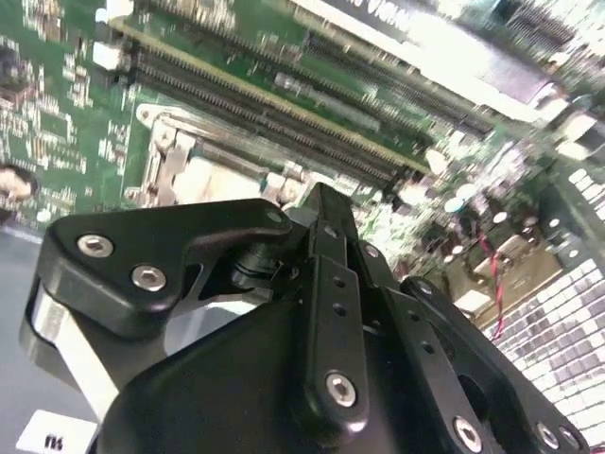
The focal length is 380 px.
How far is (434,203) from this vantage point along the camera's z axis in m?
0.205

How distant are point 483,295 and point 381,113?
11.7cm

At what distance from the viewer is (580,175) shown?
165mm

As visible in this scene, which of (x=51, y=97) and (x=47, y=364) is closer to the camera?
(x=47, y=364)

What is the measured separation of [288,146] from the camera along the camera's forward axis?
0.189 meters

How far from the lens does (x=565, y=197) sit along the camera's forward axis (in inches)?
6.69

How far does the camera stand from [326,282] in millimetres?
92

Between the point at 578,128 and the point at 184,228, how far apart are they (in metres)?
0.114

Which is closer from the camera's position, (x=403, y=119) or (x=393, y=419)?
(x=393, y=419)

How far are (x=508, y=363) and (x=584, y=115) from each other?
75 millimetres

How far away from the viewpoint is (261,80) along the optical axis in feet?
0.479

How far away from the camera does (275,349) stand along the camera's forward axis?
0.076m

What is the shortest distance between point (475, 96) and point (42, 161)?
228mm

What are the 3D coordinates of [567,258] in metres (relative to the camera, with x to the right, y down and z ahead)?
(0.129, 0.017, 0.179)

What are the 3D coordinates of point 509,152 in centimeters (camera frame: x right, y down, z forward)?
(10.1, -3.5, 18.1)

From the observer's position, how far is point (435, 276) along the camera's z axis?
0.234 m

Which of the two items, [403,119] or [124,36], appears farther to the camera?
[403,119]

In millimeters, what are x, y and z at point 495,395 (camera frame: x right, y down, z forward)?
(48, 42, 91)

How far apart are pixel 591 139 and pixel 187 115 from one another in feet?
0.534

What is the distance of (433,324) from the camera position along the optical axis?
11.0 centimetres

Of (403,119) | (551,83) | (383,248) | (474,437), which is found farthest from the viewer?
(383,248)

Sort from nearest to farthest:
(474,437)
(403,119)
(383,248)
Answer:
(474,437)
(403,119)
(383,248)
